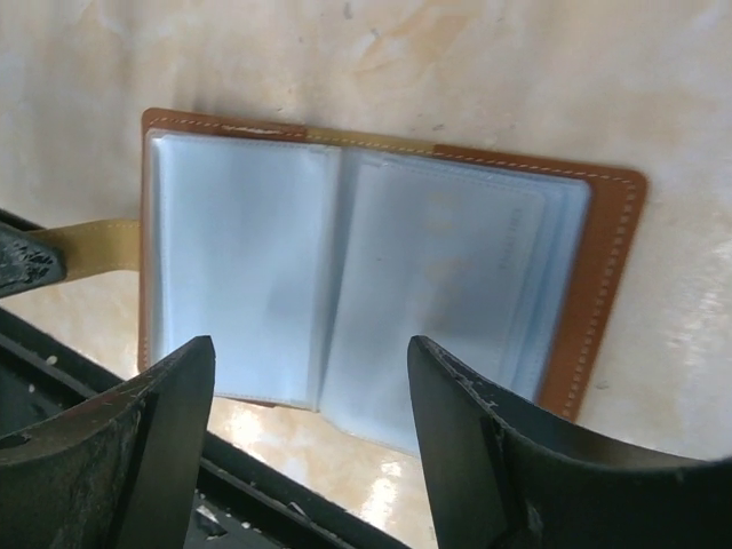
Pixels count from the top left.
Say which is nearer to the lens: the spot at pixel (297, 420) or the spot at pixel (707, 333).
spot at pixel (707, 333)
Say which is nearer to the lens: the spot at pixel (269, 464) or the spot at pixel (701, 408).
spot at pixel (701, 408)
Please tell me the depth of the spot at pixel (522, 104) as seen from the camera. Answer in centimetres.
14.4
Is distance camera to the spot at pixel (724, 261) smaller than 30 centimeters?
yes
